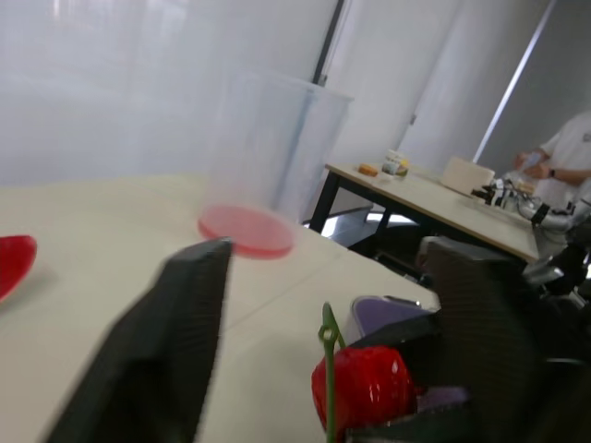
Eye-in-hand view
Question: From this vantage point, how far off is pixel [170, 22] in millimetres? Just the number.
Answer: 772

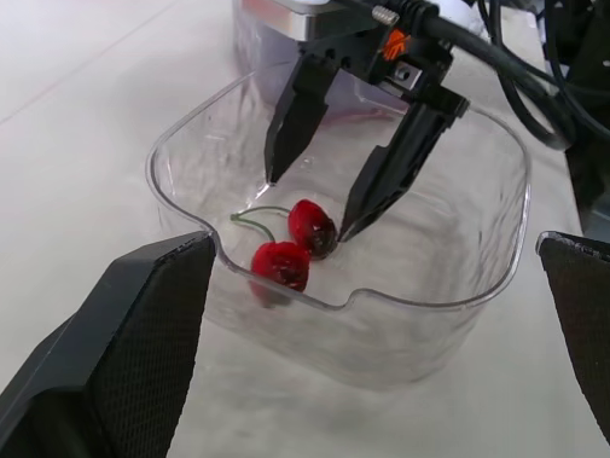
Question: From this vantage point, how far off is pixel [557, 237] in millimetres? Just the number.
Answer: 92

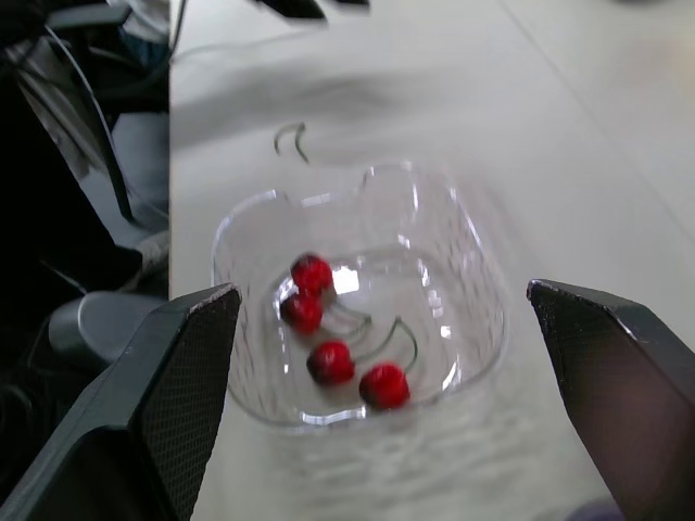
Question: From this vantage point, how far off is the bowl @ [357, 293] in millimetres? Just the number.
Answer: 318

